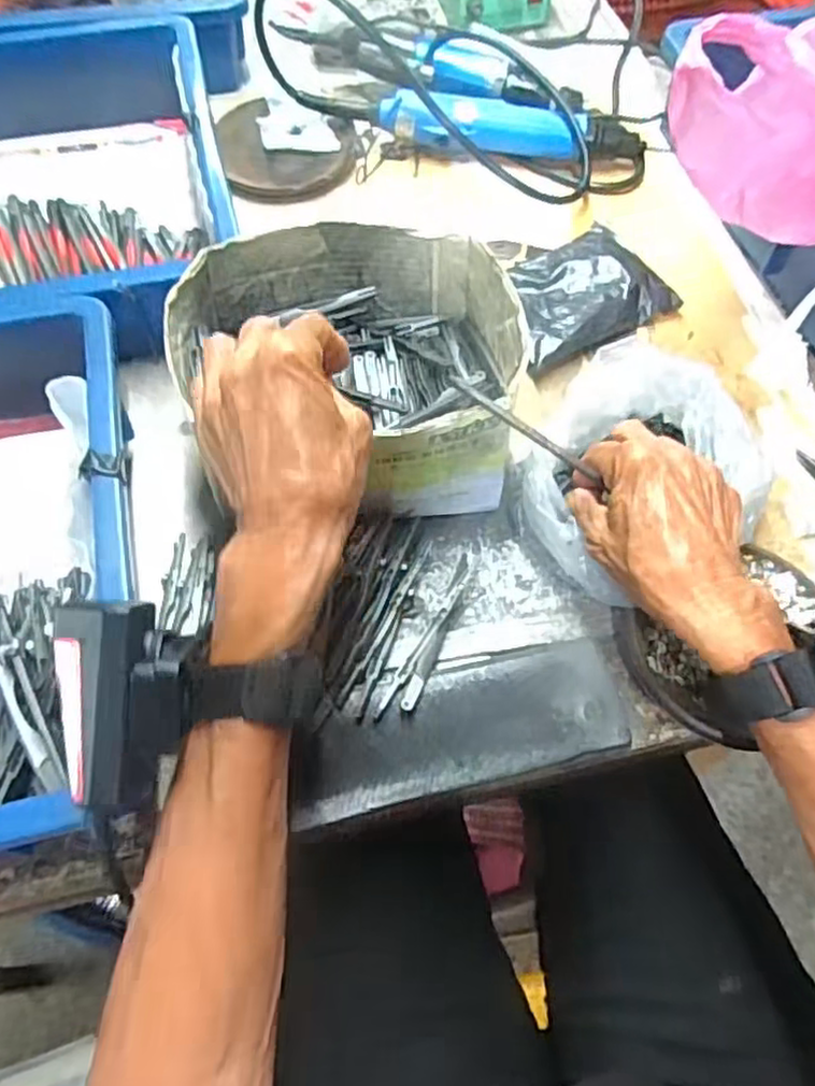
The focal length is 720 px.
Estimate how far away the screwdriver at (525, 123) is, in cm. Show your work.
Edges: (377, 116), (643, 146)
Real size across the view: about 21.1 cm
Size in the image = sqrt((643 - 377)^2 + (146 - 116)^2) = 268 px
Depth = focal length * real size / size in the image = 720 * 21.1 / 268 = 56.7 cm
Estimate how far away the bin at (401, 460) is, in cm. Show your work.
Edges: (166, 365), (528, 365)
Real size across the view: about 20.4 cm
Size in the image = 528 - 166 = 362 px
Depth = focal length * real size / size in the image = 720 * 20.4 / 362 = 40.6 cm
